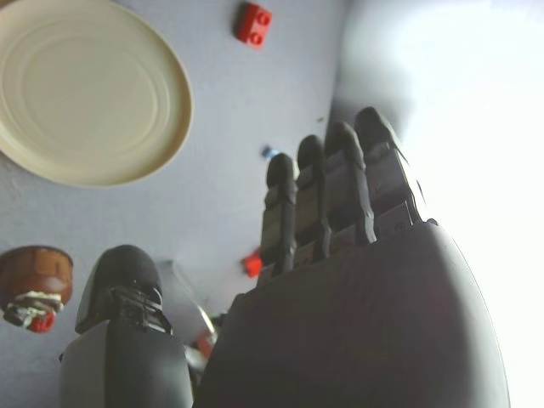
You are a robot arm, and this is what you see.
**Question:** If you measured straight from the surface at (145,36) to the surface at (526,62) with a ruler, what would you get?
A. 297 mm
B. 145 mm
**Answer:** A

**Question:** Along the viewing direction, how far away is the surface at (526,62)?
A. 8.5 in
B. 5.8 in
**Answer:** A

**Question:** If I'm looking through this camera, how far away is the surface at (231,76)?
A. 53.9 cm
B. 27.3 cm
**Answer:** B

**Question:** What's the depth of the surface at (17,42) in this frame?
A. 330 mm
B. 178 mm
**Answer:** B

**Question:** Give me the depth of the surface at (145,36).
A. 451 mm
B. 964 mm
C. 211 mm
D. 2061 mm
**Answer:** C

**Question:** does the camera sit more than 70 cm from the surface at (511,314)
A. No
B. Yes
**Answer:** A

